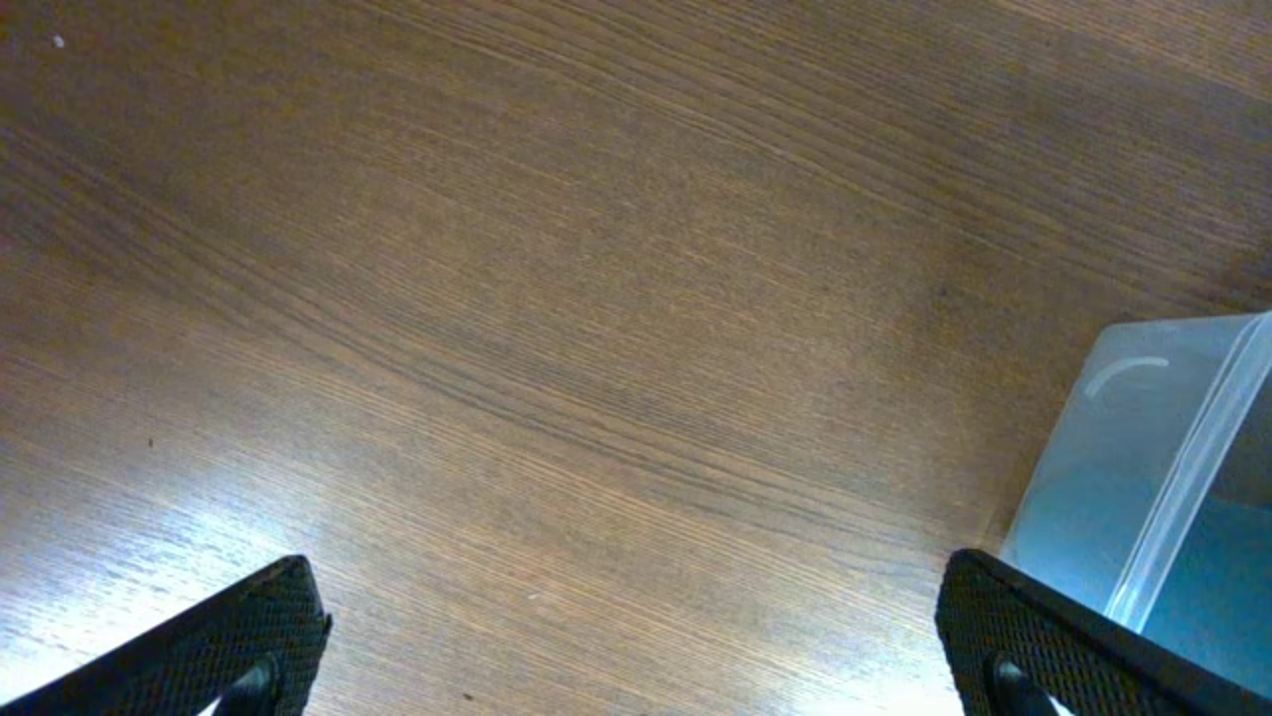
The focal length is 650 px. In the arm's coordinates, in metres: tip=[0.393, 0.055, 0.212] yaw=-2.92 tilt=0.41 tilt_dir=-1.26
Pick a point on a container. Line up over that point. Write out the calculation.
Container: at (1141, 530)
Where the gripper would land: (653, 408)
Offset right in the picture ≈ 0.161 m
Offset up in the picture ≈ -0.026 m
Picture right, in the arm's axes = (cos(yaw), sin(yaw)) = (cos(-2.92), sin(-2.92)) = (-0.976, -0.220)
Picture up, in the arm's axes = (-sin(yaw), cos(yaw)) = (0.220, -0.976)
Move = offset right × picture right + offset up × picture up = 0.161 × (-0.976, -0.220) + (-0.026) × (0.220, -0.976) = (-0.163, -0.010) m
Goal = tip + move = (0.393, 0.055) + (-0.163, -0.010) = (0.230, 0.045) m
Length of the move = √((-0.163)² + (-0.010)²) = 0.163 m
Already lined up (within 0.02 m)? 0.163 ≥ 0.02, so no
